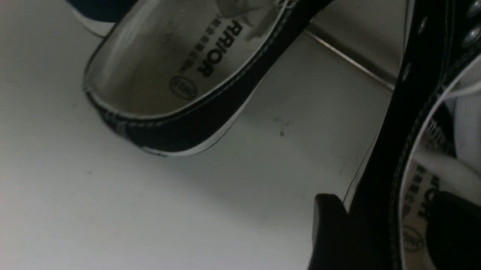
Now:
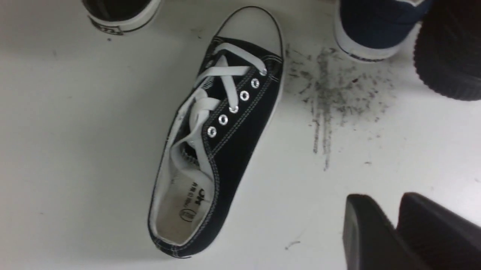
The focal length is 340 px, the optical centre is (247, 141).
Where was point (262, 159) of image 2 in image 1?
out of view
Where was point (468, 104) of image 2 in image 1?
out of view
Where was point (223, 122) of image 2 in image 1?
out of view
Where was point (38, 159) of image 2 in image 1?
[35, 261]
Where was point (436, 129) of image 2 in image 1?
out of view
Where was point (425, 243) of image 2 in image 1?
on the gripper
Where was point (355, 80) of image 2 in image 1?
out of view
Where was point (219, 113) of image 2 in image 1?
out of view
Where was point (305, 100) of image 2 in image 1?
out of view
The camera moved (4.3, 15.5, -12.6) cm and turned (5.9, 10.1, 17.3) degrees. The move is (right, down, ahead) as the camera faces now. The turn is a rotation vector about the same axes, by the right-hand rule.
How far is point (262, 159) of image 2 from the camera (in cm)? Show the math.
Match in image 1: out of view, so can't triangulate
Depth by eye: about 36.9 cm
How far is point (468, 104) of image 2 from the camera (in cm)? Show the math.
Match in image 1: out of view, so can't triangulate
Depth by eye: about 40.3 cm
